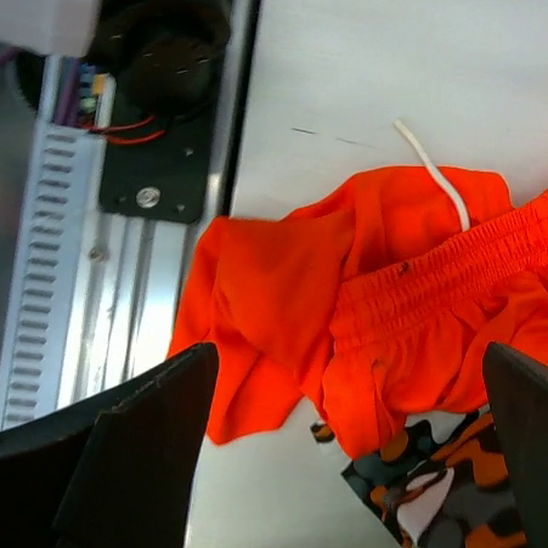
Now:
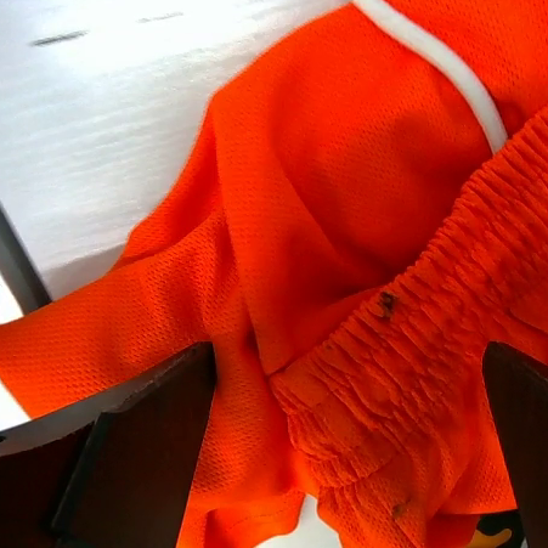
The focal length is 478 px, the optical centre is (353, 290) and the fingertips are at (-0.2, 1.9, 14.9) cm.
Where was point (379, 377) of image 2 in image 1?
[390, 300]
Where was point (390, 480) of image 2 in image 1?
[377, 348]
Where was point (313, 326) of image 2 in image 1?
[368, 269]
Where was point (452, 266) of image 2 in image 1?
[435, 268]
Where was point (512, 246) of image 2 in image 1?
[461, 273]
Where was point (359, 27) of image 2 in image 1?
[424, 174]
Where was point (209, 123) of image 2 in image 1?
[349, 182]
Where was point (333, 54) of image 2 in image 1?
[411, 178]
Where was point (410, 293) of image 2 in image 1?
[415, 269]
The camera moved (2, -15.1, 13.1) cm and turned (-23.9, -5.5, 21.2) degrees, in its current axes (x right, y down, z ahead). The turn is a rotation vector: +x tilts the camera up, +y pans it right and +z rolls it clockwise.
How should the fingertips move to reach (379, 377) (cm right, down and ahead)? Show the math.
Same point in image 1: (390, 300)
Lens distortion: small
Without the rotation = (390, 300) rotated by (23.9, 5.5, -21.2) degrees = (403, 68)
Shift in y = 68 - 377 = -309 px
Pixels from centre = 68 - 290 = -222 px
Depth = (focal length · move down - pixels from centre · move ahead) / shift = (478 · (-15.1) - (-222) · 13.1) / (-309) = (-7217.8 - (-2908.2)) / (-309) = -4309.6 / (-309) = 13.9 cm
Right of the camera = (x - centre x) · depth / focal length = (379 - 353) · 13.9 / 478 = 0.8 cm
Down from the camera = (y - centre y) · depth / focal length = (377 - 290) · 13.9 / 478 = 2.5 cm
Offset = (right, down, depth) - fingertips = (0.8, 2.5, 13.9) - (-0.2, 1.9, 14.9) = (1.0, 0.6, -1.0) cm
Between the fingers? yes
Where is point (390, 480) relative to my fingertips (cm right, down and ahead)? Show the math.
Same point in image 1: (377, 348)
Lens distortion: small
Without the rotation = (377, 348) rotated by (23.9, 5.5, -21.2) degrees = (407, 126)
Shift in y = 126 - 480 = -354 px
Pixels from centre = 126 - 290 = -164 px
Depth = (focal length · move down - pixels from centre · move ahead) / shift = (478 · (-15.1) - (-164) · 13.1) / (-354) = (-7217.8 - (-2148.4)) / (-354) = -5069.4 / (-354) = 14.3 cm
Right of the camera = (x - centre x) · depth / focal length = (390 - 353) · 14.3 / 478 = 1.1 cm
Down from the camera = (y - centre y) · depth / focal length = (480 - 290) · 14.3 / 478 = 5.7 cm
Offset = (right, down, depth) - fingertips = (1.1, 5.7, 14.3) - (-0.2, 1.9, 14.9) = (1.3, 3.8, -0.6) cm
Between the fingers? no
